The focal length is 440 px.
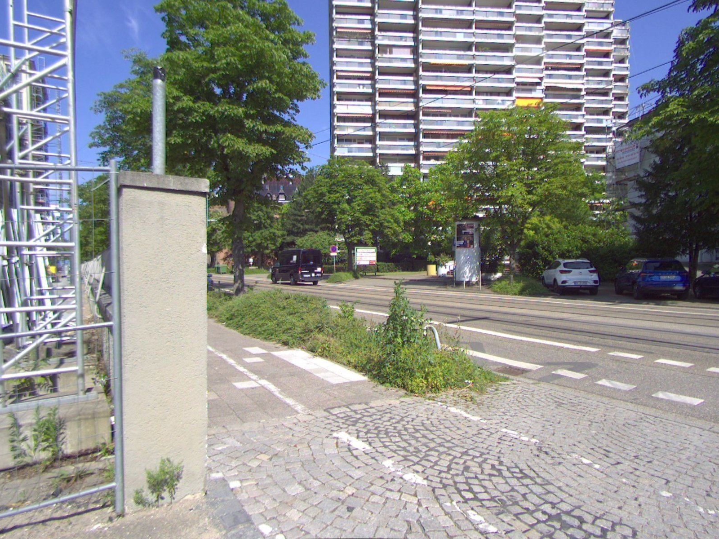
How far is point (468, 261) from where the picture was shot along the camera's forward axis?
2728 cm

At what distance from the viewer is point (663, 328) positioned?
9.55 metres

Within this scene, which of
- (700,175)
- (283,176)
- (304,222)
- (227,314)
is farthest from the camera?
(304,222)

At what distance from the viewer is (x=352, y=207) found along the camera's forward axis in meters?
37.3

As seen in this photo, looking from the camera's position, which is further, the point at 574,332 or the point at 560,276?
the point at 560,276

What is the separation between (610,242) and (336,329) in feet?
79.4

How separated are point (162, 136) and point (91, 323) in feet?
3.77

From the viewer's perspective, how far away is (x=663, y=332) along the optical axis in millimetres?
9052

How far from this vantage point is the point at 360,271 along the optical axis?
1756 inches

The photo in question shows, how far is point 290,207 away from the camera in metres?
63.3

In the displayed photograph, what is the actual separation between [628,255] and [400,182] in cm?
2867

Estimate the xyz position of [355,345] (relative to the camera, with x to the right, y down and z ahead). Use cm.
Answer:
(-7, 126, 762)

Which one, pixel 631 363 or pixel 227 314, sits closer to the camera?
pixel 631 363

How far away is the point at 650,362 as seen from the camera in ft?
22.6

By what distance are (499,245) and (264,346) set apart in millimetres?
27174

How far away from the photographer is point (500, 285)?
2240 centimetres

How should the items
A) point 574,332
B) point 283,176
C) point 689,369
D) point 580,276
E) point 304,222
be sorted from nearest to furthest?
1. point 689,369
2. point 574,332
3. point 283,176
4. point 580,276
5. point 304,222

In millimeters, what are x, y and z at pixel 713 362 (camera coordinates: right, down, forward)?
(5416, 1374, 6758)

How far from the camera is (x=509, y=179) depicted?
23.7 meters

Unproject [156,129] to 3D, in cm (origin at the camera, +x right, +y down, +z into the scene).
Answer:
(-130, -86, 283)

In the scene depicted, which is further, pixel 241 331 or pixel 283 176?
pixel 283 176

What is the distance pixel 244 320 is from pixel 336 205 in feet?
92.8

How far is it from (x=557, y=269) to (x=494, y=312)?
915 cm
